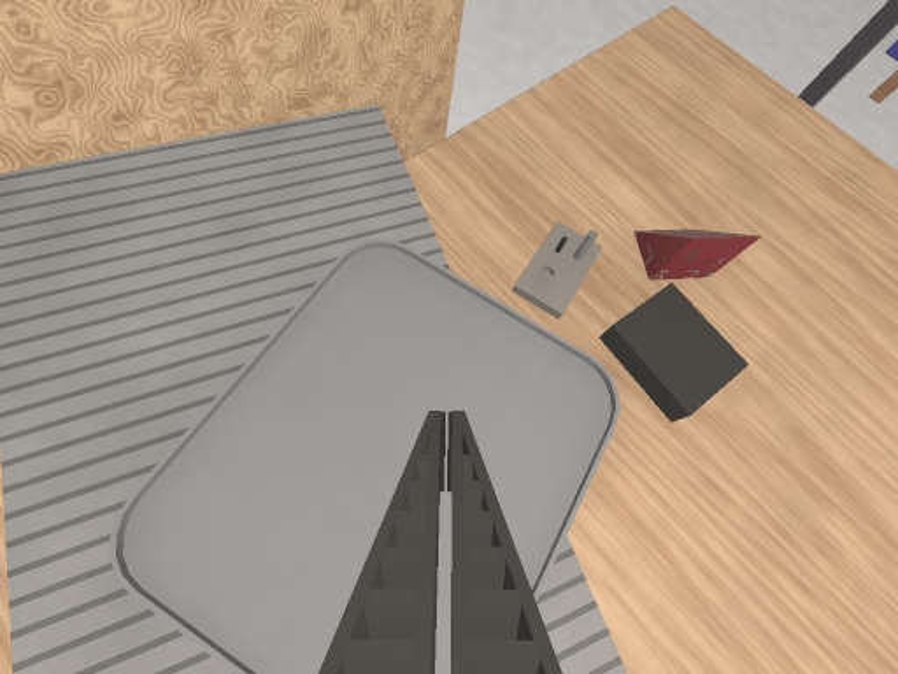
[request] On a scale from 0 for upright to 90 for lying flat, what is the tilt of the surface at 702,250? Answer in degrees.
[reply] 0
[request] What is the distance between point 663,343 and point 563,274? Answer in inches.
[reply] 3
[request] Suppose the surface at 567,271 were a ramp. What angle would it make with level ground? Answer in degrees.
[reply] 0
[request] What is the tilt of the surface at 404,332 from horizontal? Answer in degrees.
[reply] 0
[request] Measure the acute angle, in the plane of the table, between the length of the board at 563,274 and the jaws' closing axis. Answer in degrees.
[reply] 58
